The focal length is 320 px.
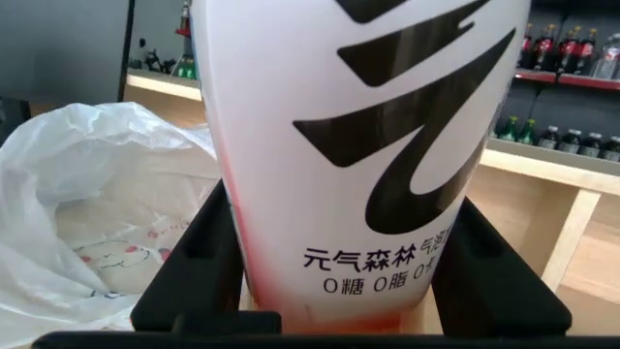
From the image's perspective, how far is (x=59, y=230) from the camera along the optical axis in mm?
369

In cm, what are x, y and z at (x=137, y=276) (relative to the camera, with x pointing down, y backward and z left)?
(10.5, -32.3, 17.6)

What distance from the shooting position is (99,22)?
1.856 ft

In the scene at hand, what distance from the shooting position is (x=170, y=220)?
0.441 meters

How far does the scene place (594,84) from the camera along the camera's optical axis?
1.427 m

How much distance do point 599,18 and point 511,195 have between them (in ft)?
5.271

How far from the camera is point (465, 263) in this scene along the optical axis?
77 millimetres

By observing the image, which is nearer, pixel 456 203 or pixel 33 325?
pixel 456 203

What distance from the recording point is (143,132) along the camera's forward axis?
1.340 ft

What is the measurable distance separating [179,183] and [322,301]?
0.465 meters

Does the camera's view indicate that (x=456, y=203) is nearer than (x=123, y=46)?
Yes

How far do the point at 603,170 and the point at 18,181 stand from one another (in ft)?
1.957

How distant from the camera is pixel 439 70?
5.0 cm

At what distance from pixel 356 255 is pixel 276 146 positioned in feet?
0.097

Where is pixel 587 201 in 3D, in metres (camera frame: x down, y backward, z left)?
(0.027, -0.318, -0.280)

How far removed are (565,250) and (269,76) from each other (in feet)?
1.346

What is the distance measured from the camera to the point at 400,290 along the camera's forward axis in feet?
0.253

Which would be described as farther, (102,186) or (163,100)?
(163,100)

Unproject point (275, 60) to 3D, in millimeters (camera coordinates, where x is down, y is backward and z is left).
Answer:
(-17, -48, 5)

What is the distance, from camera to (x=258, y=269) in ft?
0.256

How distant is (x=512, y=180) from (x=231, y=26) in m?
0.464

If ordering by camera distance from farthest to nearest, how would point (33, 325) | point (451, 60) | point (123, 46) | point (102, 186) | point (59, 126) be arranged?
point (123, 46) > point (102, 186) > point (59, 126) > point (33, 325) > point (451, 60)

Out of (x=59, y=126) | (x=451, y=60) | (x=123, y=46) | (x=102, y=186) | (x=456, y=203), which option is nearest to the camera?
(x=451, y=60)
